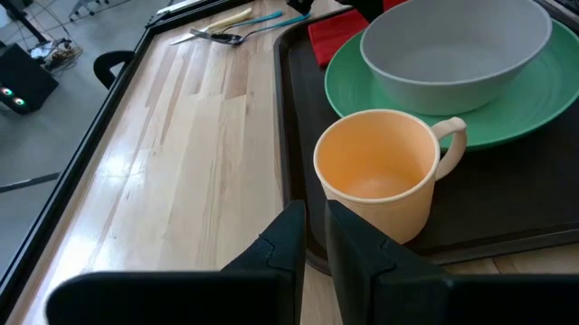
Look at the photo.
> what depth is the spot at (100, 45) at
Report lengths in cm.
353.0 centimeters.
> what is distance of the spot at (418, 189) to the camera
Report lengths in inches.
7.5 inches.
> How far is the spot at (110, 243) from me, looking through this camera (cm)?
35.3 centimeters.
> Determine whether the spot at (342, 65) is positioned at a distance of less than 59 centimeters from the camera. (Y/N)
Y.
